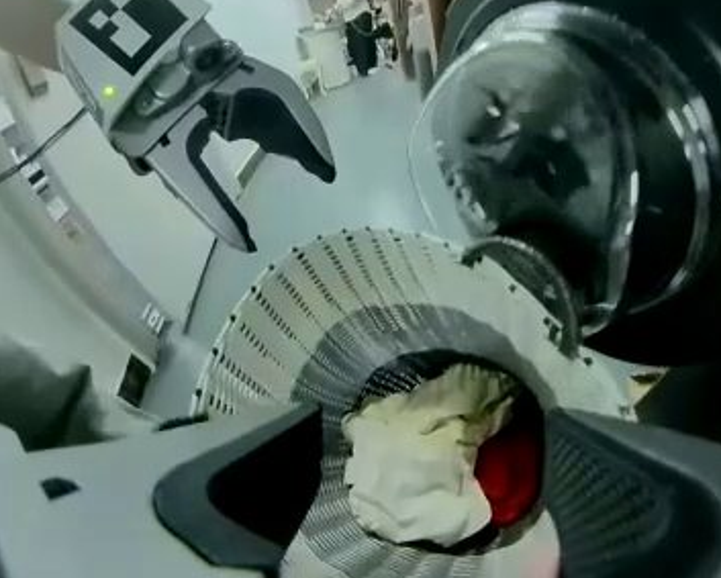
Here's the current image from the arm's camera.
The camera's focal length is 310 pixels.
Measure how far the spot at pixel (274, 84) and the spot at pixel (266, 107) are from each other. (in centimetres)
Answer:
2.0 centimetres
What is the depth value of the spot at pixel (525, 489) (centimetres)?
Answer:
38.8 centimetres
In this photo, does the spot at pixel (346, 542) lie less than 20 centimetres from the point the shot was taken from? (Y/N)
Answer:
N
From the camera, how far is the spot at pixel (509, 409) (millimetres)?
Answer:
484 millimetres
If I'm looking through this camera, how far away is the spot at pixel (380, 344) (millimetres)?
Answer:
546 millimetres
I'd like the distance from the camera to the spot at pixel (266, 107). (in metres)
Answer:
0.233 metres
